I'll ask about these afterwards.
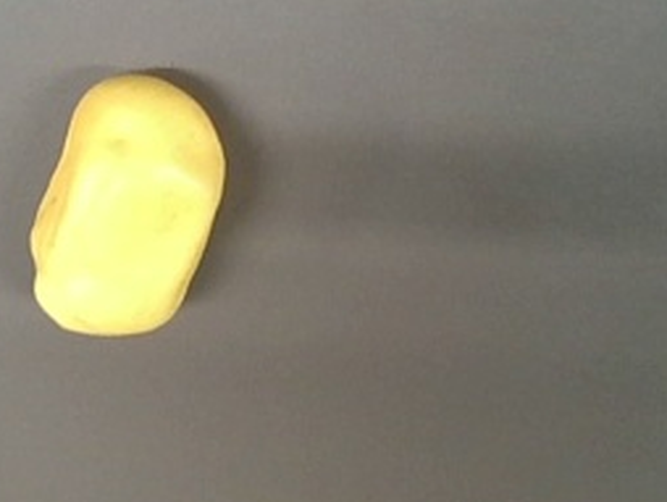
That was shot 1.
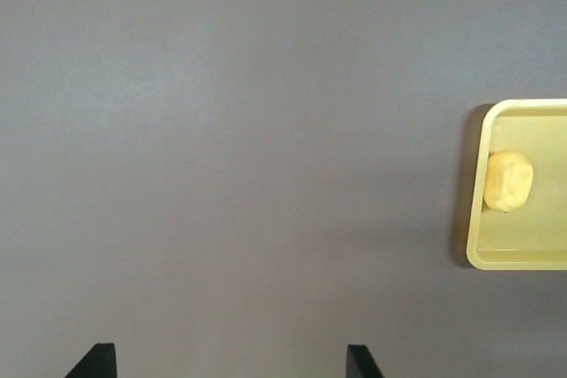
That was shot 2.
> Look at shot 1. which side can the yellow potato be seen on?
Left.
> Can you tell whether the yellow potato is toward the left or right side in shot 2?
Right.
